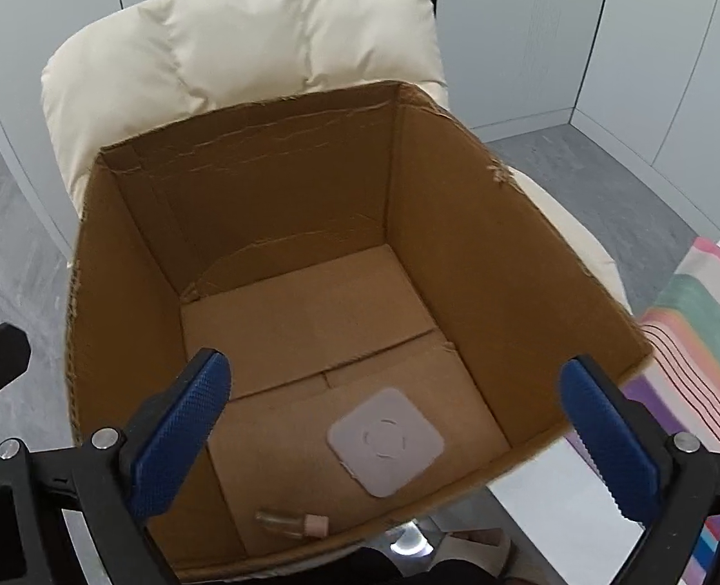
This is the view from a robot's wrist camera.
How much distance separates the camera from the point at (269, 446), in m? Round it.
around 0.34 m
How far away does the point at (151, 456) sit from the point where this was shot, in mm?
around 71 mm
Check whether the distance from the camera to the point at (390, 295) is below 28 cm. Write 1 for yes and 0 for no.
0
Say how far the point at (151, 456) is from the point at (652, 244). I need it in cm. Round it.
around 136 cm
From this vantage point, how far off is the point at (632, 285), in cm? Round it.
around 93 cm
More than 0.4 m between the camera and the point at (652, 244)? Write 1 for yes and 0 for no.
1
